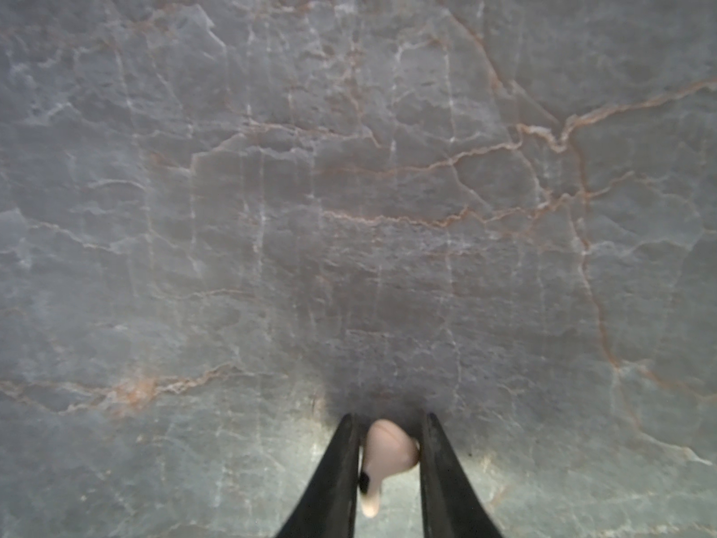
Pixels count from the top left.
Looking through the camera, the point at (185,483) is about 11.5 centimetres away.
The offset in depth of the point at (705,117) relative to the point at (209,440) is -4.1 centimetres.
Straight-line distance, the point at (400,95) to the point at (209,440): 12.0 centimetres.
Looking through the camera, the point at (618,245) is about 7.8 centimetres away.
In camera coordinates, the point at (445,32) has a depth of 7.6 centimetres.
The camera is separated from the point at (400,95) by 8.1 centimetres.
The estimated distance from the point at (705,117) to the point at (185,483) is 19.1 centimetres.
